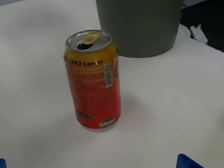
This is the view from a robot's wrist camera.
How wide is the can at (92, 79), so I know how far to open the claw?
about 2.4 in

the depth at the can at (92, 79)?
about 10.4 in

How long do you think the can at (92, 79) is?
about 5.0 in

